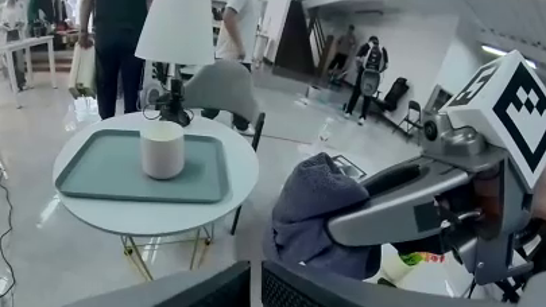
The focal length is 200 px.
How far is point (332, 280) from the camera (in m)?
0.08
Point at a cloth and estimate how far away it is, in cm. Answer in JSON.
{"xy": [314, 212], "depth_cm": 14.6}
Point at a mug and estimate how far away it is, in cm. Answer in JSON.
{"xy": [162, 151], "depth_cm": 34.5}
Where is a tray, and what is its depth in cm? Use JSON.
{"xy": [108, 174], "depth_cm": 35.7}
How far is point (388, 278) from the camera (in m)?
0.55
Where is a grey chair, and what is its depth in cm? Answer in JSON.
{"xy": [223, 88], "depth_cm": 102.1}
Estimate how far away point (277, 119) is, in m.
2.69
